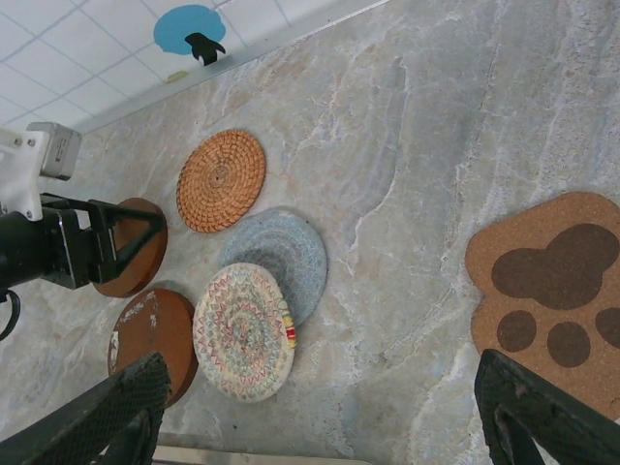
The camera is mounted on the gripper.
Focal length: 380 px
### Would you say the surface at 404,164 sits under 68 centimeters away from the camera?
yes

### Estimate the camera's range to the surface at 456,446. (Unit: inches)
Close to 8.8 inches.

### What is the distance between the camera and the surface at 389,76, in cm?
Around 31.8 centimeters.

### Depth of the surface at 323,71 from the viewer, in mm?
Somewhere near 355 millimeters.

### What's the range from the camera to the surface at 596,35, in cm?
Estimated at 25.1 centimeters.

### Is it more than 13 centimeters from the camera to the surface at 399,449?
yes

